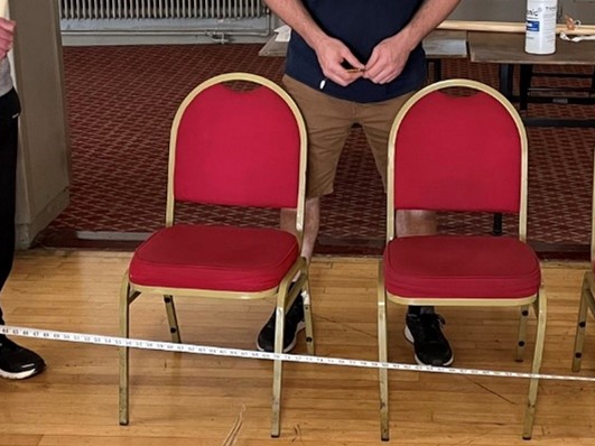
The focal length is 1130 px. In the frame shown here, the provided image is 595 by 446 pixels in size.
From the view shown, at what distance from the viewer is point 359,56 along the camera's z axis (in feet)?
11.0

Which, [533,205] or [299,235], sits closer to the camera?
[299,235]

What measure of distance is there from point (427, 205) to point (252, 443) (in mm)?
848

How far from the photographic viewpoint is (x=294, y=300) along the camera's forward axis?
3445mm

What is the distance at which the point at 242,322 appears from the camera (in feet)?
12.4

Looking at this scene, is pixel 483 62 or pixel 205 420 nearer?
pixel 205 420

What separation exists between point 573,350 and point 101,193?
2.44 m

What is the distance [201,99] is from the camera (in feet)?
11.0

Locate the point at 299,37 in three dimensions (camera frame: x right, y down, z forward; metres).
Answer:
(0.01, -0.56, 3.48)

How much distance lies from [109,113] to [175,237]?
11.5ft

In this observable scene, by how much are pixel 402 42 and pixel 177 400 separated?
121 centimetres

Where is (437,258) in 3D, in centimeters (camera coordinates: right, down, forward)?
(38, 9, 301)

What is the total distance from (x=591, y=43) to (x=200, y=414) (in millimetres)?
2366

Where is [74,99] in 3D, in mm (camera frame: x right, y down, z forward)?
(-1295, -725, 6864)

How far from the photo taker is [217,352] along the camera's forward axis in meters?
2.75

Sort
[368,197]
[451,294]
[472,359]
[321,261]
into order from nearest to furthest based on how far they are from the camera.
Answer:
[451,294] < [472,359] < [321,261] < [368,197]

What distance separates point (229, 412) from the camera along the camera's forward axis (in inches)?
126

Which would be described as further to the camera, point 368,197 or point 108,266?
point 368,197

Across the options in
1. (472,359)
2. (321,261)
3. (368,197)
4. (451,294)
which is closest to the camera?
(451,294)

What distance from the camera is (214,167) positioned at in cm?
335

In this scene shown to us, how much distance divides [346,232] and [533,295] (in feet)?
5.62

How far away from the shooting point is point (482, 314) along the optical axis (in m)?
3.78

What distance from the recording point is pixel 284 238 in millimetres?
3164
